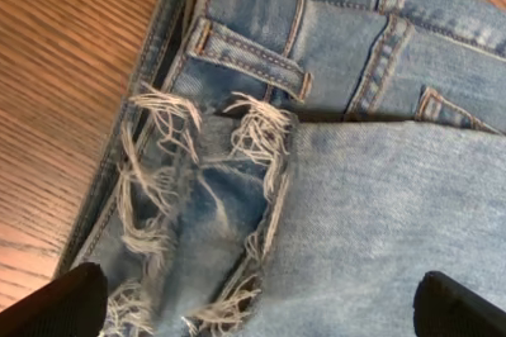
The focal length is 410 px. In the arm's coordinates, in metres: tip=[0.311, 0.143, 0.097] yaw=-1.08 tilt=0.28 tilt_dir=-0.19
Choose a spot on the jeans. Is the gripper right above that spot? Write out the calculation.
Jeans: at (370, 138)
Where the gripper would land: (223, 161)
Gap right in the image ≈ 0.073 m
Gap up in the image ≈ 0.009 m
Image right, in the arm's axes = (cos(yaw), sin(yaw)) = (cos(-1.08), sin(-1.08)) = (0.471, -0.882)
Image up, in the arm's axes = (-sin(yaw), cos(yaw)) = (0.882, 0.471)
Move = gap right × image right + gap up × image up = 0.073 × (0.471, -0.882) + 0.009 × (0.882, 0.471) = (0.042, -0.060) m
Target = tip + move = (0.311, 0.143) + (0.042, -0.060) = (0.353, 0.083) m
Length of the move = √(0.042² + (-0.060)²) = 0.073 m
Lined up (within 0.02 m)? 0.073 ≥ 0.02, so no
